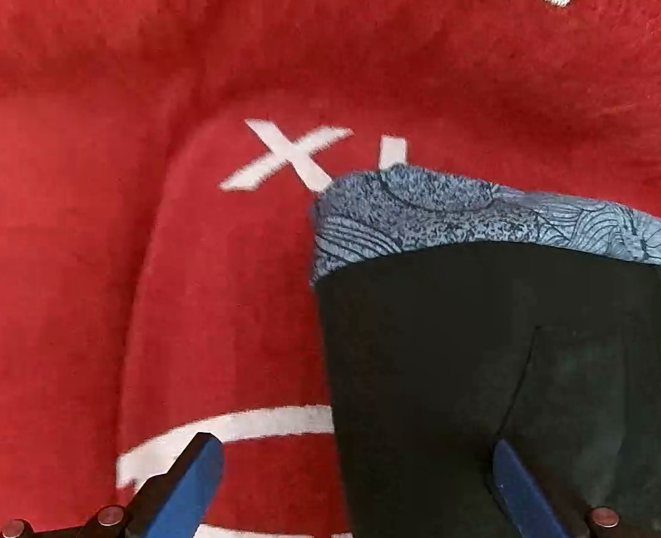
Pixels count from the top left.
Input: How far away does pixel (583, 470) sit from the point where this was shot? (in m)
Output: 0.106 metres.
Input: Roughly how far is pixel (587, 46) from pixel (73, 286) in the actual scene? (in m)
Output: 0.309 metres.
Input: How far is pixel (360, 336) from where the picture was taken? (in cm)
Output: 12.5 centimetres.
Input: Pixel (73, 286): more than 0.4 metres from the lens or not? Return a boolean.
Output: False
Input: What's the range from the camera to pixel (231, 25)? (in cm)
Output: 16.7 centimetres.
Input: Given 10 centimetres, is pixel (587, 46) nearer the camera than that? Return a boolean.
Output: False
